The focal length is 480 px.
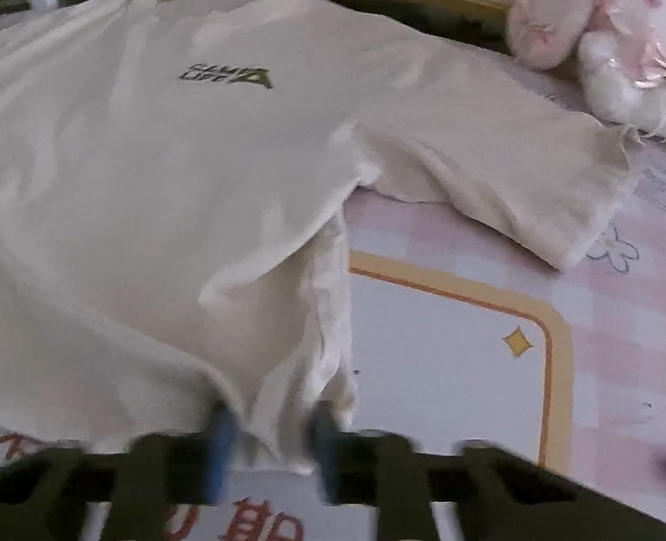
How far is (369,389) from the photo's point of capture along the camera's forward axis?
190 millimetres

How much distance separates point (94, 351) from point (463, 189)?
7.80 inches

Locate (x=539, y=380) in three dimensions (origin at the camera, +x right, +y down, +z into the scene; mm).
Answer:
(93, 47, 197)

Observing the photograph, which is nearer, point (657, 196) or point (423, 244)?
point (423, 244)

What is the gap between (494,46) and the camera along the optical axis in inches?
17.49

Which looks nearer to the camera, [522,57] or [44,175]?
[44,175]

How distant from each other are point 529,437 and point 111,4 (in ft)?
1.906

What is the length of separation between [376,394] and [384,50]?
313 millimetres

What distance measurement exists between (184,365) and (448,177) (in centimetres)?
17.7

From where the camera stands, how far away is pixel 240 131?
0.286 metres

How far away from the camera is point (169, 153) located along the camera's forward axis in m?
0.269

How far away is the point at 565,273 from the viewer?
0.782 feet

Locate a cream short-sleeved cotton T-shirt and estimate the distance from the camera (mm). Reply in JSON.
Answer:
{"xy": [78, 204], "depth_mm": 238}

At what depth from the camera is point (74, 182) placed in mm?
252

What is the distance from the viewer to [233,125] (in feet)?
0.961

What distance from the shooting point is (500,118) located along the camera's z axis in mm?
333

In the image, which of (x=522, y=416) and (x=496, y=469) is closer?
(x=496, y=469)

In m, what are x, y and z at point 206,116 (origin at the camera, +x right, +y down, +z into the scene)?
(-0.081, -0.103, 0.300)
